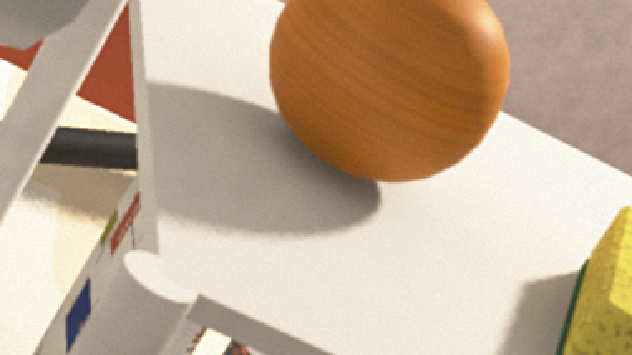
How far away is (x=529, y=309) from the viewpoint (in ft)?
1.944

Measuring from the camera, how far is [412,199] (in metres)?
0.623

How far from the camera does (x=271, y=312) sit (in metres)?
0.489

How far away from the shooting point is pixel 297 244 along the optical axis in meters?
0.538

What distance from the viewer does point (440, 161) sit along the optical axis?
0.591 m
